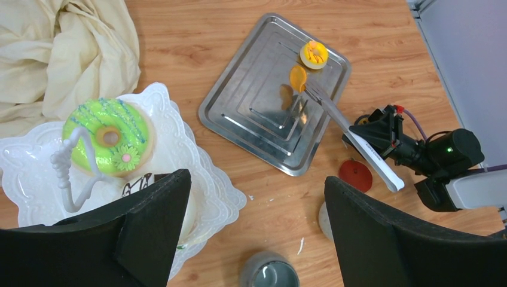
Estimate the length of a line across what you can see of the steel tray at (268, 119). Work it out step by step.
Physical span ~ 25.8 cm
Opposite edges: (229, 63), (328, 122)
Span in the image = sqrt((328 - 229)**2 + (122 - 63)**2) = 115 px
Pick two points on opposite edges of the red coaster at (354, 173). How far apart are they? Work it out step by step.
Physical span ~ 8.3 cm
Opposite edges: (341, 165), (372, 183)
Span in the image = sqrt((372 - 341)**2 + (183 - 165)**2) = 36 px
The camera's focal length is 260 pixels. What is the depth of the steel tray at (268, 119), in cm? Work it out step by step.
Depth = focal length * physical span / span in the image = 260 * 25.8 / 115 = 58.3 cm
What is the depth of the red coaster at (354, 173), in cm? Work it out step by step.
Depth = focal length * physical span / span in the image = 260 * 8.3 / 36 = 59.9 cm
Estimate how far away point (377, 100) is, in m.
0.655
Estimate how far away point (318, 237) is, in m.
0.521
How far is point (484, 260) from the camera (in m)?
0.047
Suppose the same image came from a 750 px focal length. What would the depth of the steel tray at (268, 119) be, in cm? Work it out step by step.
Depth = focal length * physical span / span in the image = 750 * 25.8 / 115 = 168.3 cm
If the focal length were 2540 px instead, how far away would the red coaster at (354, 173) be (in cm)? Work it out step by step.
Depth = focal length * physical span / span in the image = 2540 * 8.3 / 36 = 585.6 cm
